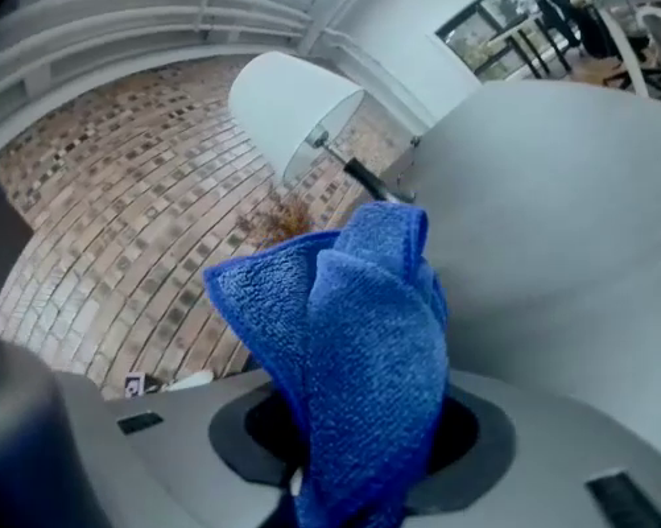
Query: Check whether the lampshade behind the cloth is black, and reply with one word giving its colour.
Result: White
Query: Check whether the spot at x=541, y=207 lies at a greater depth than the cloth at x=358, y=324. True or false?
Result: True
Query: The spot at x=416, y=397 nearer to the lens than the spot at x=308, y=219? True or false?
Result: True
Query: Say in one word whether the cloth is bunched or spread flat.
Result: Bunched
Query: Is the spot at x=450, y=139 at a shallower depth than the spot at x=454, y=268? True or false?
Result: False
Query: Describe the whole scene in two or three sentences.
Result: A bunched blue cloth is held up in front of the camera, above a grey surface with dark fittings. Behind it are a lamp with a white shade, a large smooth grey surface on the right and a floor of brick-like tiles on the left. Chairs and a window can be seen at the top right.
Query: Need depth of the spot at x=531, y=153 from the camera.
Result: 135 mm
